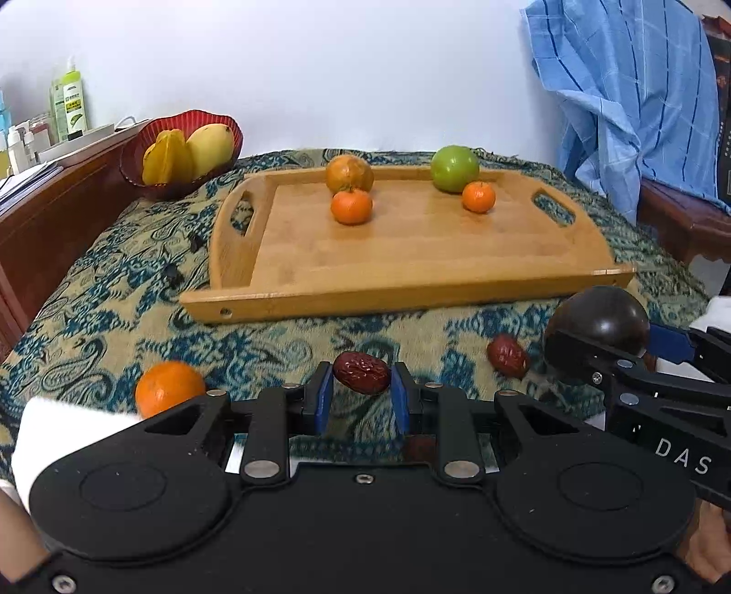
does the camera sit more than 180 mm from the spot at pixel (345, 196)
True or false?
true
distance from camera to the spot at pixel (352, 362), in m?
0.152 m
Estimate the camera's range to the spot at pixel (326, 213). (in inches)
13.6 in
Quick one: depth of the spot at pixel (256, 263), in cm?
27.2 cm
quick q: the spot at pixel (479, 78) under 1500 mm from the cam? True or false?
true
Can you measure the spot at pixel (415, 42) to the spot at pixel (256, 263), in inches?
24.9 in
